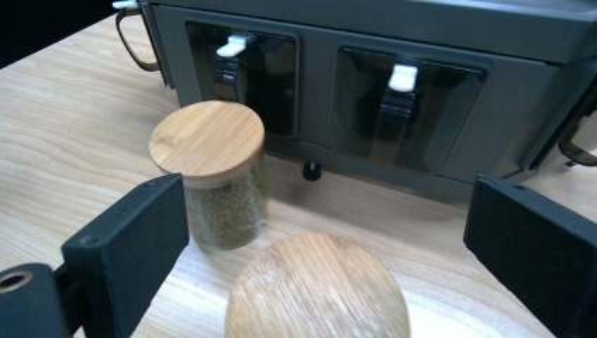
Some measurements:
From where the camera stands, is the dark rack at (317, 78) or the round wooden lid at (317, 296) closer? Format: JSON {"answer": "round wooden lid"}
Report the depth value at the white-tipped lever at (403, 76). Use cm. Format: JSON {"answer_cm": 16.6}
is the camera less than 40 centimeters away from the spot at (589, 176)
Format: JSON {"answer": true}
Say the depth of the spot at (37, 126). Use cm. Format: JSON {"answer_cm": 31.9}
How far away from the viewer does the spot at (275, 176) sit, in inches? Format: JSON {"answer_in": 10.8}
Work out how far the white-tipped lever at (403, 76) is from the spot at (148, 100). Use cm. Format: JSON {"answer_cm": 29.5}
